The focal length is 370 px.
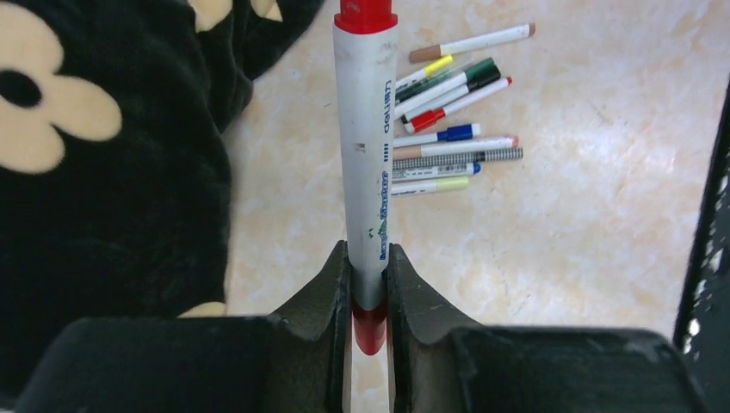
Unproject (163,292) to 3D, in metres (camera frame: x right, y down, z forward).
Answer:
(-0.185, 0.076, 0.328)

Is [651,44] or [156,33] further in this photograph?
[651,44]

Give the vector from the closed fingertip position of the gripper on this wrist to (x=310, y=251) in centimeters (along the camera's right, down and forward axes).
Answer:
(-6.3, 2.7, 23.5)

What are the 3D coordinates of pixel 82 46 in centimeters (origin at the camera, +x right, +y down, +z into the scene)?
(-20.3, -11.3, 25.9)

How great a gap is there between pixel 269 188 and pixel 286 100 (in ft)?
0.328

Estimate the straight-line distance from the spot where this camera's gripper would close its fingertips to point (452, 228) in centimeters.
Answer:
22.5

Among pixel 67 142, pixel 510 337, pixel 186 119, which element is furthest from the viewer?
pixel 186 119

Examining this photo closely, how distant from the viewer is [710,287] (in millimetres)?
311

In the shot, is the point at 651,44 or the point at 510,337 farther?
the point at 651,44

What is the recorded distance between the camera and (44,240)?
0.258 meters

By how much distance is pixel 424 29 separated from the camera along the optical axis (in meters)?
0.388

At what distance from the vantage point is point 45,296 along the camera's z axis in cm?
26.1

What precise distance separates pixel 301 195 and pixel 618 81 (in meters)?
0.327

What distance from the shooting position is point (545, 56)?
36.1cm

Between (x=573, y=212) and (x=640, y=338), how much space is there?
346mm

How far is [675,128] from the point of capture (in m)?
0.331

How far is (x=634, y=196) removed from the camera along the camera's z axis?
0.332 metres

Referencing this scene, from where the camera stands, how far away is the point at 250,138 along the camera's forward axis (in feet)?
1.353

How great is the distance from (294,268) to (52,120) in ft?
0.751

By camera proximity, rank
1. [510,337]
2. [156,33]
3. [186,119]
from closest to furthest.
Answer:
[510,337]
[156,33]
[186,119]

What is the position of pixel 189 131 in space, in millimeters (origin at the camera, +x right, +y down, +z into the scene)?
(-159, -66, 324)

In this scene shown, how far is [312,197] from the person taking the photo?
15.39 inches

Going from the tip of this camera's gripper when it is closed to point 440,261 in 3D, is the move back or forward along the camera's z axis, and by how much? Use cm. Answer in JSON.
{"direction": "forward", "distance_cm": 20.9}

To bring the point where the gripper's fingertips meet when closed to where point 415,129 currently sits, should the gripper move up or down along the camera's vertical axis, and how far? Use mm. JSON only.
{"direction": "up", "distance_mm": 95}

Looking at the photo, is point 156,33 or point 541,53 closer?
point 156,33

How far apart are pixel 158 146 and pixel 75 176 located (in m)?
0.062

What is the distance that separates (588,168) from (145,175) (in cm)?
38.8
